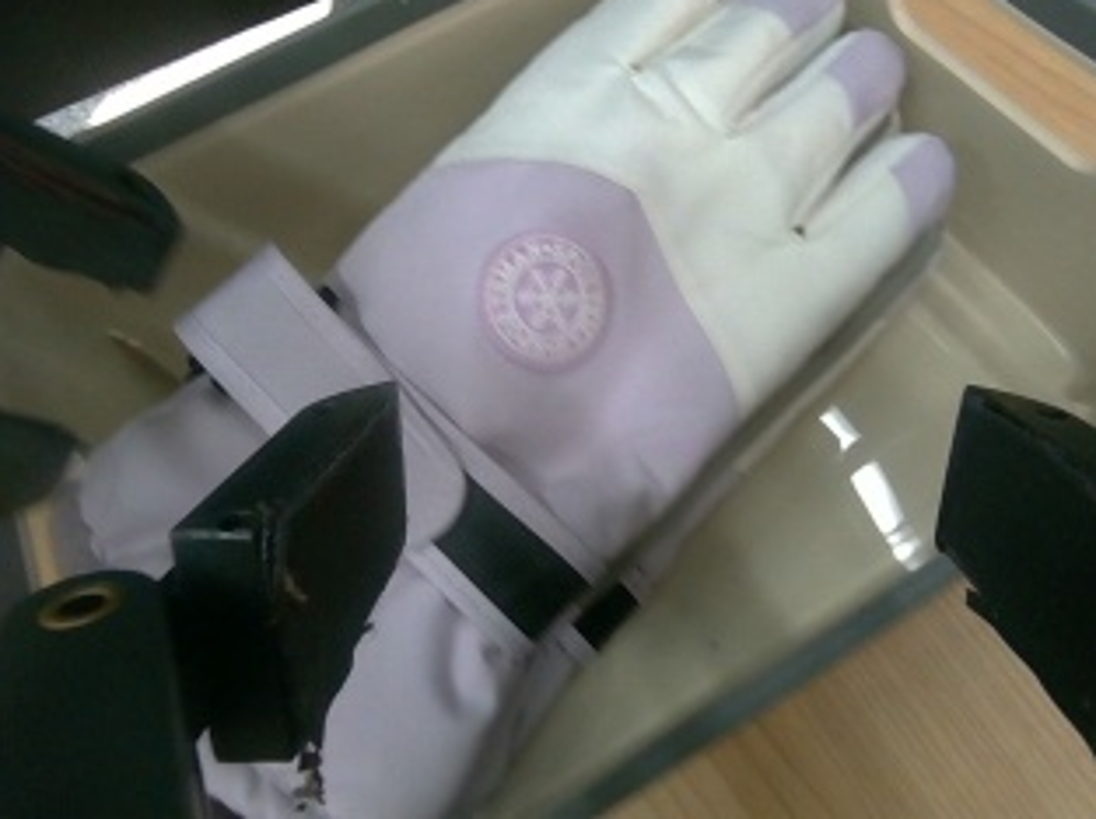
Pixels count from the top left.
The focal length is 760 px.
(1) How far is the round badge located at (544,295) from where the picture was taken?
A. 163 mm
B. 96 mm
Solution: A. 163 mm
(2) Would you mind estimating how wide the round badge located at (544,295) is?
A. 215 mm
B. 108 mm
C. 54 mm
D. 27 mm
Solution: D. 27 mm
